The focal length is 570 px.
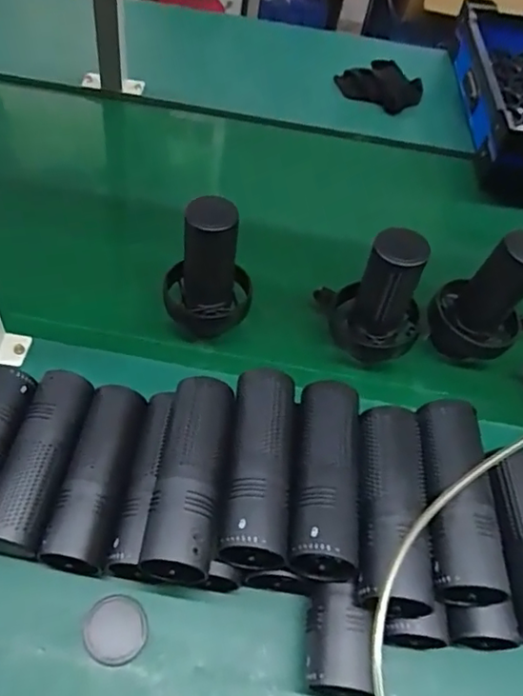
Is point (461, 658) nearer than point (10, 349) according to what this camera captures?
Yes

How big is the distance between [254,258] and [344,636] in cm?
48.9

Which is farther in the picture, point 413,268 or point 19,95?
point 19,95

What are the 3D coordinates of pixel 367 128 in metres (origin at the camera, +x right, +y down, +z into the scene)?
(0.179, -0.377, 0.987)

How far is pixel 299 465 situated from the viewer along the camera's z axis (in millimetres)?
479

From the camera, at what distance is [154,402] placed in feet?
1.803

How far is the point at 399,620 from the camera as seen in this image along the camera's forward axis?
47.1cm

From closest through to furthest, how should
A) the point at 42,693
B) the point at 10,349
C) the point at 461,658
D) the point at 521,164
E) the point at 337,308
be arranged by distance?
the point at 42,693
the point at 461,658
the point at 10,349
the point at 337,308
the point at 521,164

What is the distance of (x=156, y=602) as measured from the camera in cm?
49.3

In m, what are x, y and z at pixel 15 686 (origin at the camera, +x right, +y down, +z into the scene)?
(-0.194, 0.267, 0.447)

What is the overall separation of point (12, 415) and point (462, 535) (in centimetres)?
40.5

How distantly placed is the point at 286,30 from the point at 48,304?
2.738 ft

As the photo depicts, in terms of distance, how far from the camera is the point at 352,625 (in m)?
0.456

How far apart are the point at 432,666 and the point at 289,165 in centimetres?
124.4

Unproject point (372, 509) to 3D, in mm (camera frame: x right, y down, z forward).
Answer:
(89, 130, 477)

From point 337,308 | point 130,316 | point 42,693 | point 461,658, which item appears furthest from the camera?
point 130,316

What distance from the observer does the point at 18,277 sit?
74.8cm

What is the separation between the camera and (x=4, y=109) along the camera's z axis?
0.999 meters

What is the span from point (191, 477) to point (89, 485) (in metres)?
0.099

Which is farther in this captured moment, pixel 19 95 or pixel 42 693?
pixel 19 95

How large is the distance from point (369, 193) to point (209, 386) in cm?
118.8

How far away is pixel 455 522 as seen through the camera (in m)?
0.475

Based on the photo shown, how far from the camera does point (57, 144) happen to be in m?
1.047
